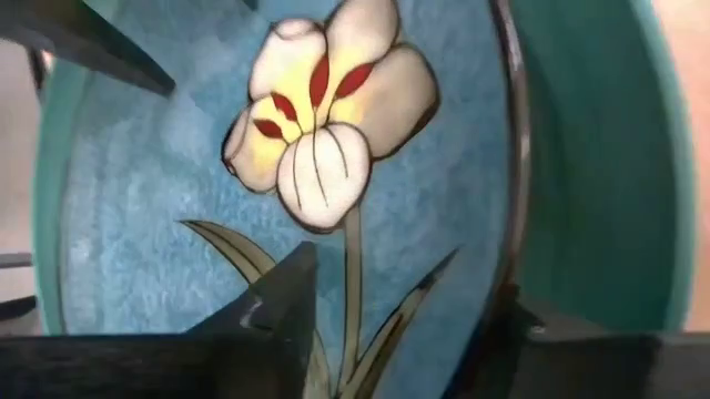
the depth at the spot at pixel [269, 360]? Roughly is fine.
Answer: Approximately 0.06 meters.
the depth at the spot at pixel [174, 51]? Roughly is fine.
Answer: Approximately 0.14 meters.
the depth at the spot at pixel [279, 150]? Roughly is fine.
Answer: Approximately 0.13 meters.
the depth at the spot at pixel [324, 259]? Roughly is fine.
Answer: Approximately 0.11 meters.
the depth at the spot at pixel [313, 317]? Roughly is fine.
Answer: Approximately 0.10 meters.
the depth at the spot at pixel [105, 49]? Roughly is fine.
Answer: Approximately 0.12 meters.
